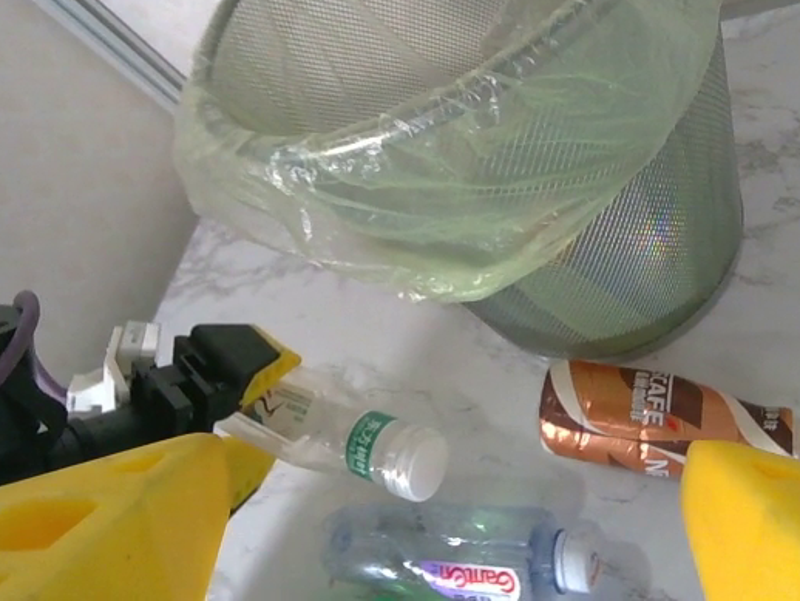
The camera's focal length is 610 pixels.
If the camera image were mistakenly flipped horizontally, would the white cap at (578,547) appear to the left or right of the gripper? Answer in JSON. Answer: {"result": "left"}
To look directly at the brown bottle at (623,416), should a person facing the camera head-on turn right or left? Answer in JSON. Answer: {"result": "left"}
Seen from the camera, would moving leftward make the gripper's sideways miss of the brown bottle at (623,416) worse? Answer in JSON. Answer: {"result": "yes"}
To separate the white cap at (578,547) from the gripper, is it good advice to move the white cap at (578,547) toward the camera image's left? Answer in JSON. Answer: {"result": "no"}
